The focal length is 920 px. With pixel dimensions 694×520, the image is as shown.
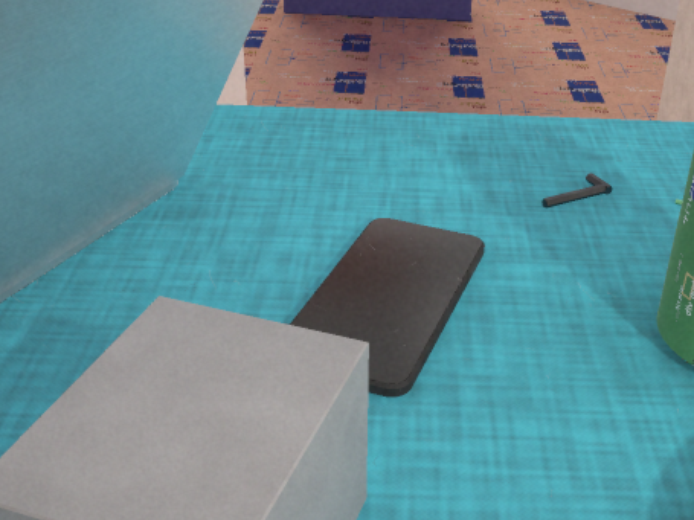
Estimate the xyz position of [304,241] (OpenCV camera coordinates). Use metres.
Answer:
(-0.026, -0.011, 0.568)

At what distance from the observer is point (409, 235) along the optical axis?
0.56 m

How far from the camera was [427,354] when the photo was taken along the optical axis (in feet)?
1.53

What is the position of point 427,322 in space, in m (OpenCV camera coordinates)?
(0.043, 0.033, 0.483)

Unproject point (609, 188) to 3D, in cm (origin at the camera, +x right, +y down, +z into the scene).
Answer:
(18.0, -4.9, 62.0)

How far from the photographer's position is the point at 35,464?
0.29 metres

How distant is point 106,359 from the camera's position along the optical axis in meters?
0.34

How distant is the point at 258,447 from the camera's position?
29.7 centimetres

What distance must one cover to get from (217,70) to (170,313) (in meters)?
0.23

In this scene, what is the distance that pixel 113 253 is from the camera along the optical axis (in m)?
0.56

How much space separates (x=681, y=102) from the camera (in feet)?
6.86

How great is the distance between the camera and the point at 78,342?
0.48m

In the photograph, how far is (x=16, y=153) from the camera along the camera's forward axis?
415mm
